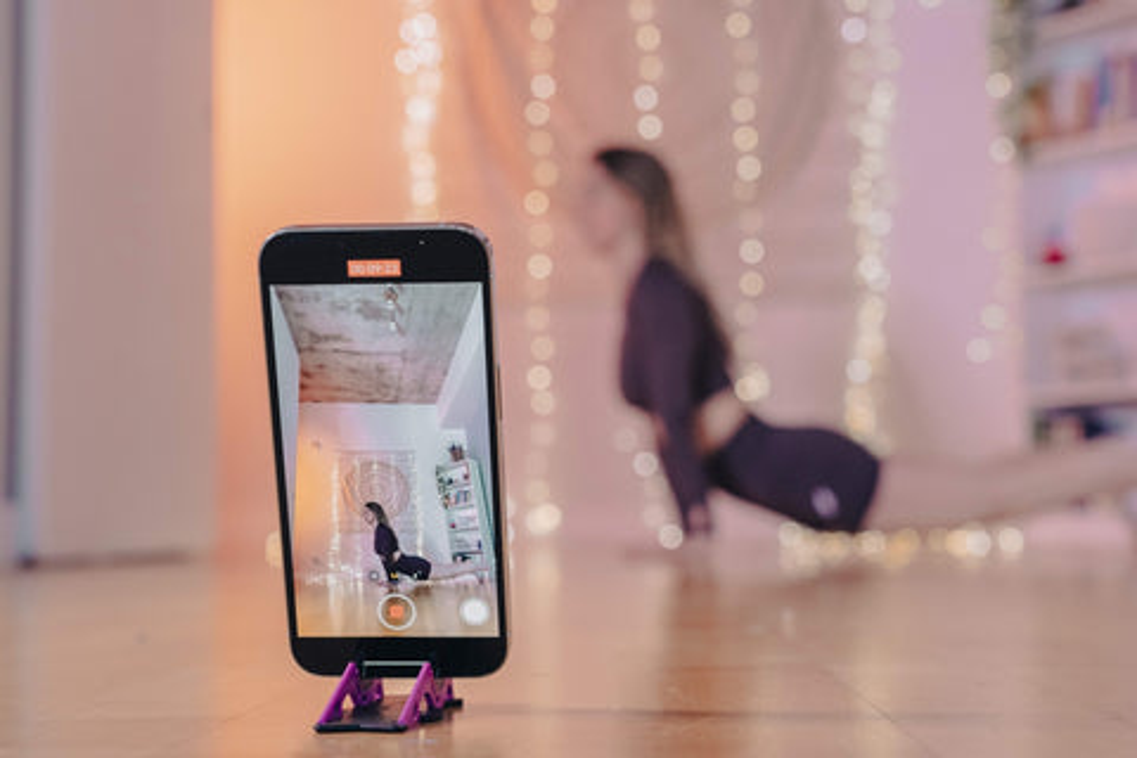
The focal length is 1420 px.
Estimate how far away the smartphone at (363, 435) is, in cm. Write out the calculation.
Edge pixels: (374, 224), (397, 676)
Real size across the view ≈ 26.9 cm
Size in pixels = √((397 − 374)² + (676 − 224)²) = 453 px
Depth = focal length × real size ÷ size in pixels = 1420 × 26.9 ÷ 453 = 84.3 cm
